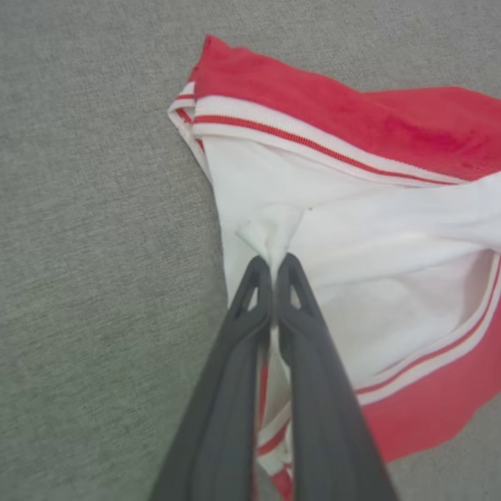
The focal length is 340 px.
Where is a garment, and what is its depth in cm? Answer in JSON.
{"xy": [495, 225], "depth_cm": 15.7}
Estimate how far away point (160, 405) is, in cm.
13.2
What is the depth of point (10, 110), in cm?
14.5
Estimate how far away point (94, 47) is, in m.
0.164
